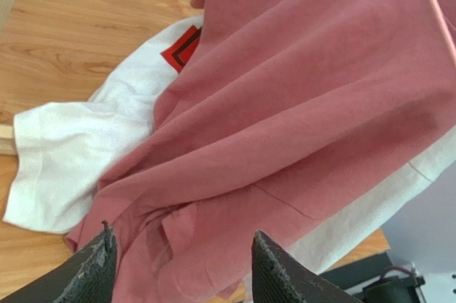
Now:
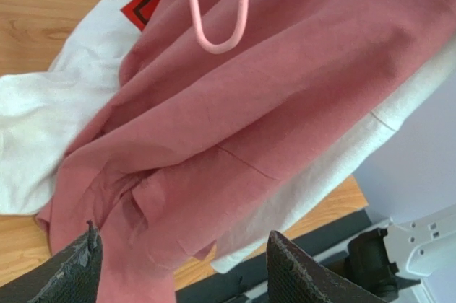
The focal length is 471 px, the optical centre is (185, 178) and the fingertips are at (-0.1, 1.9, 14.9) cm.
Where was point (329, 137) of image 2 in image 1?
[367, 183]
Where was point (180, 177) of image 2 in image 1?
[211, 211]
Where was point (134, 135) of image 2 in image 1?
[171, 171]
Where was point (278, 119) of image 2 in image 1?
[315, 163]
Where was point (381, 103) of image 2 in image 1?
[420, 155]
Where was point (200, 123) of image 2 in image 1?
[238, 163]
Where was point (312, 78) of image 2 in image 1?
[351, 129]
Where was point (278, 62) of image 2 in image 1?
[318, 114]
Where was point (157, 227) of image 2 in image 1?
[183, 258]
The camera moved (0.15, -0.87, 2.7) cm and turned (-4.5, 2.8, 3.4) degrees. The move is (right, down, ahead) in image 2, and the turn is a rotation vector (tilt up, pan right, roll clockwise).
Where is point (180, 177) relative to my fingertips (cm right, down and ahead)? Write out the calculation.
In image 1: (211, 211)
Lens distortion: small
Corrected for the turn = (211, 211) rotated by (4.5, -2.8, -3.4) degrees = (189, 173)
Parallax in x = 189 - 180 = 9 px, too small to triangulate
Depth by eye ≈ 40.2 cm
Right of the camera = (x - centre x) · depth / focal length = (180 - 185) · 40.2 / 471 = -0.4 cm
Down from the camera = (y - centre y) · depth / focal length = (177 - 178) · 40.2 / 471 = -0.1 cm
From the fingertips = (right, down, depth) - fingertips = (-0.4, -0.1, 40.2) - (-0.1, 1.9, 14.9) = (-0.3, -2.0, 25.3) cm
Between the fingers? no
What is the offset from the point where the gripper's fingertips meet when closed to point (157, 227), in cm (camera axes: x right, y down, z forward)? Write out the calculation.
In image 1: (183, 258)
Lens distortion: small
Corrected for the turn = (183, 258) rotated by (4.5, -2.8, -3.4) degrees = (164, 221)
Parallax in x = 164 - 157 = 7 px, too small to triangulate
Depth by eye ≈ 40.9 cm
Right of the camera = (x - centre x) · depth / focal length = (157 - 185) · 40.9 / 471 = -2.4 cm
Down from the camera = (y - centre y) · depth / focal length = (227 - 178) · 40.9 / 471 = 4.3 cm
From the fingertips = (right, down, depth) - fingertips = (-2.4, 4.3, 40.9) - (-0.1, 1.9, 14.9) = (-2.3, 2.4, 26.0) cm
Between the fingers? no
